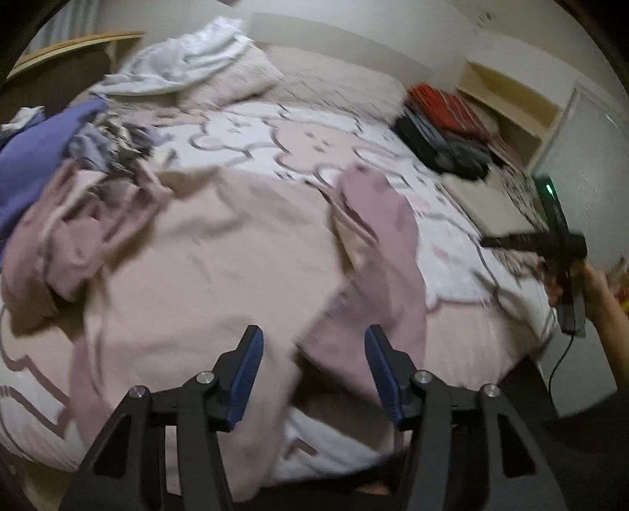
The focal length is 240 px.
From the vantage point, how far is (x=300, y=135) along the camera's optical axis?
51.6cm

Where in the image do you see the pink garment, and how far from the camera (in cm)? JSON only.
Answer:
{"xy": [220, 244], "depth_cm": 24.3}

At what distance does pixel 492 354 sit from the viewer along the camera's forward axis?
23.4 centimetres

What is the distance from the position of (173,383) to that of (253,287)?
113mm

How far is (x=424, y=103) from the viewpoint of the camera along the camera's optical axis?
1.805 ft

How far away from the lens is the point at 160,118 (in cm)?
44.6

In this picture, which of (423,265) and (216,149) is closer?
(423,265)

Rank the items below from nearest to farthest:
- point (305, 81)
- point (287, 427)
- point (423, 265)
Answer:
point (287, 427)
point (423, 265)
point (305, 81)

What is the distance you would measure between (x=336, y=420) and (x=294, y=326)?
0.089 m

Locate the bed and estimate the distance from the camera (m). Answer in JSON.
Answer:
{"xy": [307, 130], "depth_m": 0.548}

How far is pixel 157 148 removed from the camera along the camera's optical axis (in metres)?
0.365

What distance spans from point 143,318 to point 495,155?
1676 mm

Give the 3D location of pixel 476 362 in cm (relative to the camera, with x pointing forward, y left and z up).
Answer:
(22.3, -19.8, -11.3)

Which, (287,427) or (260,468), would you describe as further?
(287,427)

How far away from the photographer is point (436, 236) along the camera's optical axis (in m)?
0.368

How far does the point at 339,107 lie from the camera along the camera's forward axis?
72.8cm

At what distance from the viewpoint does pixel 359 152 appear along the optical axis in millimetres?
532

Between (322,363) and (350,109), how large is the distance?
2.889 ft

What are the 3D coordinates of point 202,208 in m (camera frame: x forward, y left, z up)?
(0.254, 0.127, 0.070)
